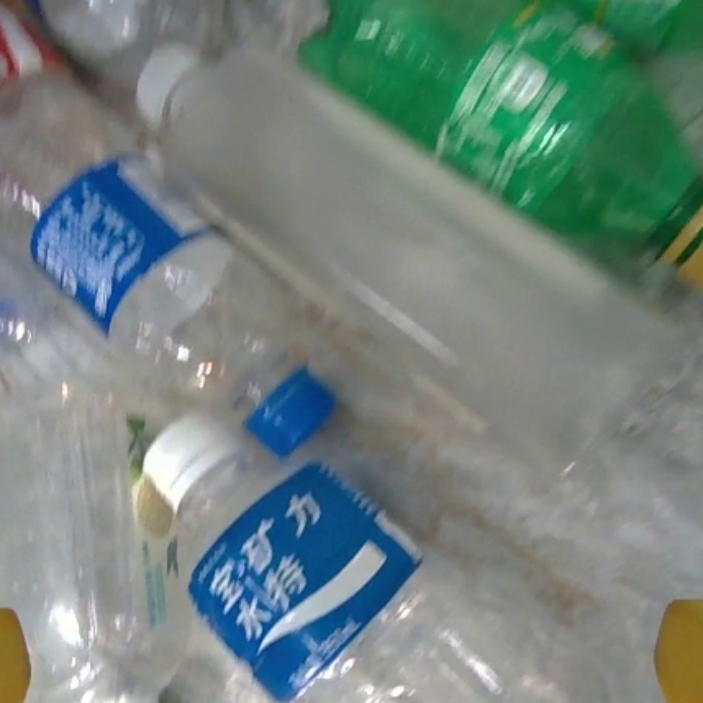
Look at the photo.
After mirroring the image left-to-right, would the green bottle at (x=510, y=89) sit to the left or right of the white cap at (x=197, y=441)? Left
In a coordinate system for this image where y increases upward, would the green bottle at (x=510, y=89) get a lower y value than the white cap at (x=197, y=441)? No
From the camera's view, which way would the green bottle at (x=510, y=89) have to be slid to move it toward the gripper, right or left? Left
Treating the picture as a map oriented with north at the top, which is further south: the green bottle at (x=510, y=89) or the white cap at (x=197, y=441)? The white cap
